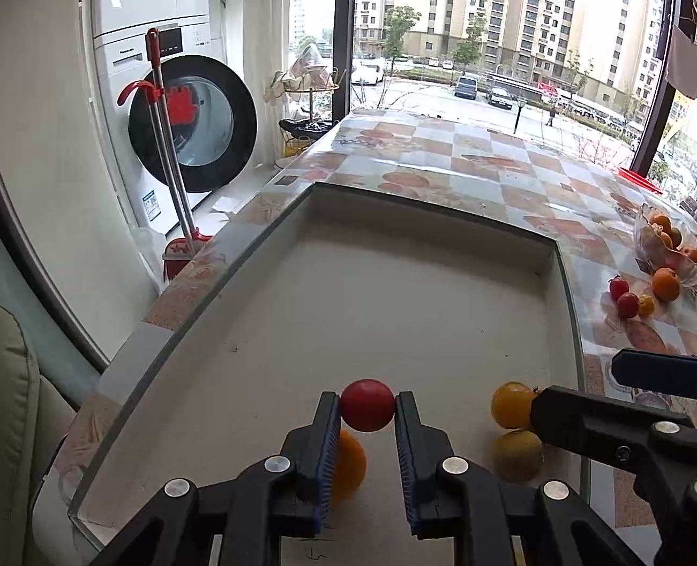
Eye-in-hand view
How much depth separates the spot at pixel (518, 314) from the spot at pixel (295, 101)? 1137 mm
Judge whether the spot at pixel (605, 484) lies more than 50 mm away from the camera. Yes
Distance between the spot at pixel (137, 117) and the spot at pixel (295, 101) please 740 mm
